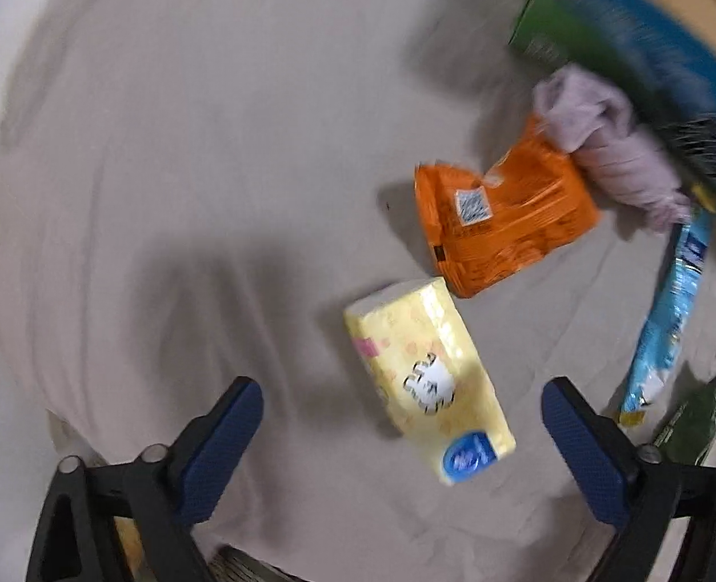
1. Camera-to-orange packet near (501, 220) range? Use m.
0.134 m
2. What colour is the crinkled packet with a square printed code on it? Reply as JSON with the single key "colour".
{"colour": "orange"}
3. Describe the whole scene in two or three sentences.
Two gripper fingers reach in from the bottom of the view over a pale, wrinkled cloth, with a small pack patterned with a cartoon animal between them. Above and to the right are a shiny crumpled wrapper, a bunched-up piece of fabric and a long thin sachet. Part of a box shows in the top right corner, and a dark green item is cut off at the right edge.
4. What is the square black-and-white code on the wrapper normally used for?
Scanning to get information
